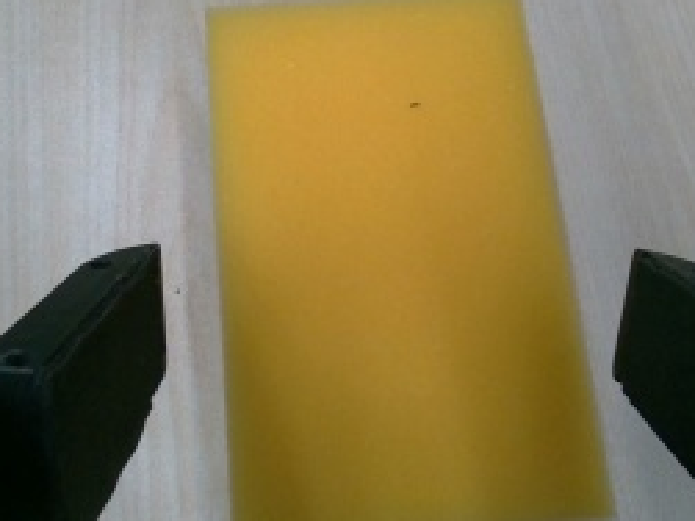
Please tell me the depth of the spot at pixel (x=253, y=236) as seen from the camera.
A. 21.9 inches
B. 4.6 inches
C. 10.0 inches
B
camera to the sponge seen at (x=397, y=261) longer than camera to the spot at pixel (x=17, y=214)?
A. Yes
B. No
B
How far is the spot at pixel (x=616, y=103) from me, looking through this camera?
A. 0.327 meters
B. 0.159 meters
B
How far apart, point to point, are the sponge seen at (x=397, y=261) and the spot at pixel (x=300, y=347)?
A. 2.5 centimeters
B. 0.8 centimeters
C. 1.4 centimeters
A
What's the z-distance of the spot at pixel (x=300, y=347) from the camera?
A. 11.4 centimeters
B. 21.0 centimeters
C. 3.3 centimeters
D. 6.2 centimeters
A
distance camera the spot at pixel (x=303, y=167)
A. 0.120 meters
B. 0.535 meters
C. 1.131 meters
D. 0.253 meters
A
